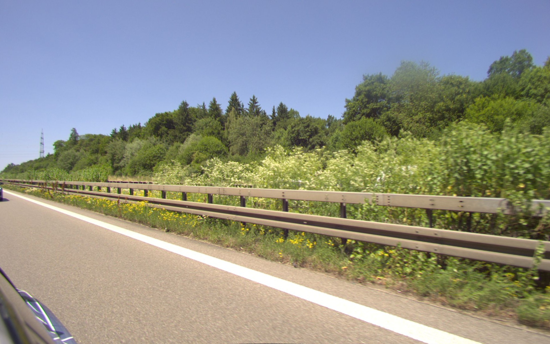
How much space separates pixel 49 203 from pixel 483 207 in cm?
1972

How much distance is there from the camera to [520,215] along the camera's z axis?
337 cm

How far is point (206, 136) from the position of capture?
69.8m

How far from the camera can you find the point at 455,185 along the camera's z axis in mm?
3924

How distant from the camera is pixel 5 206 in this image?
47.8ft

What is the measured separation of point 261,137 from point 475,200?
194 ft

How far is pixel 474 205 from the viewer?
11.6 feet

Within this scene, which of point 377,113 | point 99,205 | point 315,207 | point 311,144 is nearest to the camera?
point 315,207

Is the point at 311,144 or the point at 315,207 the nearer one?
the point at 315,207

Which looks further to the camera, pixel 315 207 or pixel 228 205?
pixel 228 205

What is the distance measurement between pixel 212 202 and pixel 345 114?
1622 inches

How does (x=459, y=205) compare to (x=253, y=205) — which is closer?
(x=459, y=205)

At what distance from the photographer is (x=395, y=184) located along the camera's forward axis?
488 centimetres

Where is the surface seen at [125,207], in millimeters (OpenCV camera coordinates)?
(-5404, 1299, 10637)

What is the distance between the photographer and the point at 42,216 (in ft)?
35.6

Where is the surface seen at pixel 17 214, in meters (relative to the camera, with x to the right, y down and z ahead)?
(-10.10, 1.68, 11.39)

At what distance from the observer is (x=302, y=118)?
2142 inches

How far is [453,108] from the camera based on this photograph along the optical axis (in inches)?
1371

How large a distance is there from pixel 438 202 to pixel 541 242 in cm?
107

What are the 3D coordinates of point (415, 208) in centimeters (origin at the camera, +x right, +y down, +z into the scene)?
(228, 58, 450)

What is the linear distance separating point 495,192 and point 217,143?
201 ft

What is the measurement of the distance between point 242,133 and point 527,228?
59687 millimetres

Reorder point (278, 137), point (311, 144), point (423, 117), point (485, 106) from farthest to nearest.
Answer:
point (278, 137) → point (311, 144) → point (423, 117) → point (485, 106)
